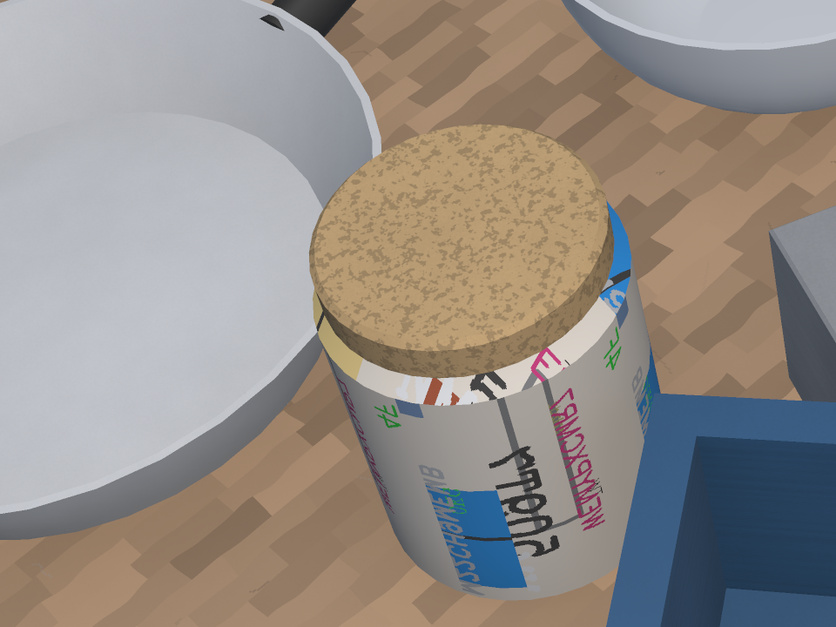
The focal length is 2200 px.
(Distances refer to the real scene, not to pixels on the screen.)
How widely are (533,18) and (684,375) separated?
18.2cm

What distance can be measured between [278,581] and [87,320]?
135 mm

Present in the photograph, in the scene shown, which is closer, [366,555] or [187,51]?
[366,555]

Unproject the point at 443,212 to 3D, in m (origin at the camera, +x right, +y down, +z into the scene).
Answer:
(0.007, -0.027, 0.586)

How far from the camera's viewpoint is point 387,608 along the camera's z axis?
0.651m

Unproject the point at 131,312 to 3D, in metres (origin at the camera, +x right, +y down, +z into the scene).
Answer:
(-0.097, 0.000, 0.747)

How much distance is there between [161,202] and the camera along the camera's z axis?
780 millimetres

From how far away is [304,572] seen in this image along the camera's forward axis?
666 mm

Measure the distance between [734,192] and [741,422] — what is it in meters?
0.172

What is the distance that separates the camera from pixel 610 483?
60.9 centimetres

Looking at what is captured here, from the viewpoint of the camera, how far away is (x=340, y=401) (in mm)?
707

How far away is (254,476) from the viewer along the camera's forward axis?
0.694 m

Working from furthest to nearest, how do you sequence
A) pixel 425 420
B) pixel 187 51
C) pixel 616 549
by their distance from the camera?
pixel 187 51, pixel 616 549, pixel 425 420

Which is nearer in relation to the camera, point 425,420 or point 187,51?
point 425,420

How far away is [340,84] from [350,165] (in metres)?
0.030

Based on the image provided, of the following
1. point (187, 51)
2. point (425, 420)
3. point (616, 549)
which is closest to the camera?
point (425, 420)

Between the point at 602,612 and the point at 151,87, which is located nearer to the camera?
the point at 602,612

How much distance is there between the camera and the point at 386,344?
0.562m

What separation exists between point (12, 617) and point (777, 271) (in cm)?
25.6

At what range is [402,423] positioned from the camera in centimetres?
58.1

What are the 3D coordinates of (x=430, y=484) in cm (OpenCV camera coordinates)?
(0.3, 4.7, 60.0)

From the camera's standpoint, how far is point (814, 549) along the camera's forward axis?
60.1cm

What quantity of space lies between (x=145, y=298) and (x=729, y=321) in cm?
20.0
